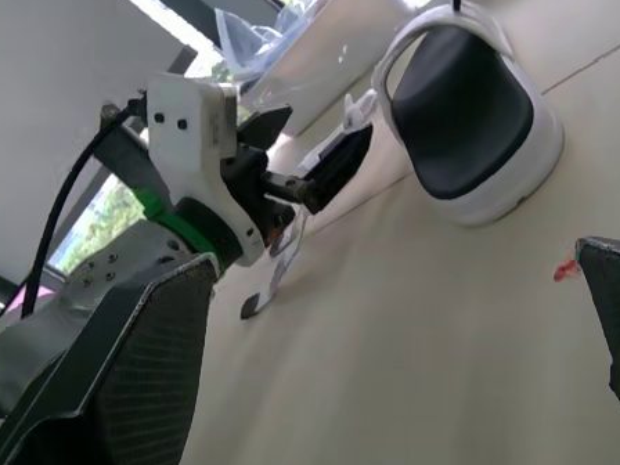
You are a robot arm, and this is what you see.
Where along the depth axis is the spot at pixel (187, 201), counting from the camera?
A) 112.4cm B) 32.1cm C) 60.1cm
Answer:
B
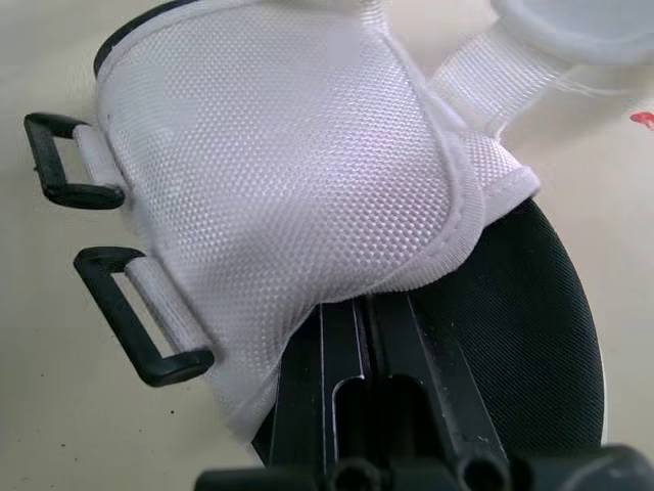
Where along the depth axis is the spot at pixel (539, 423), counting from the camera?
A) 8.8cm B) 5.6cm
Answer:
A
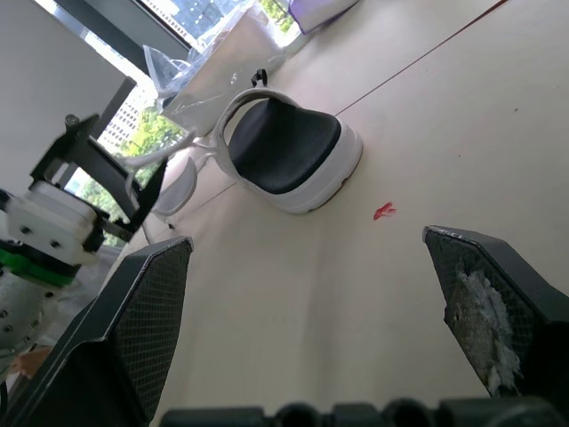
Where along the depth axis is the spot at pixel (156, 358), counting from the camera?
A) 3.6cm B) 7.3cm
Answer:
B
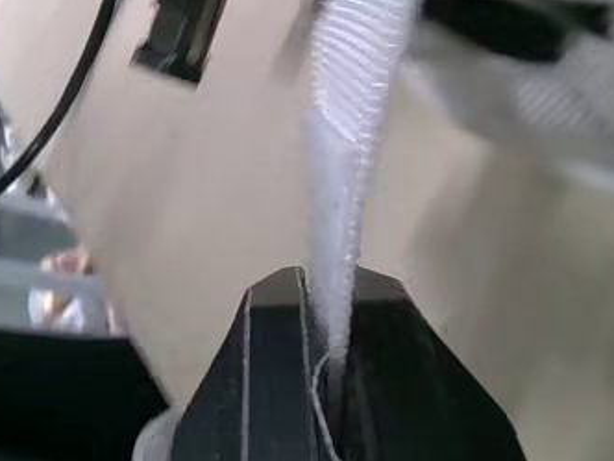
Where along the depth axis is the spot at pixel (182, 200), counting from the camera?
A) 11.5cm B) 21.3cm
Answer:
B
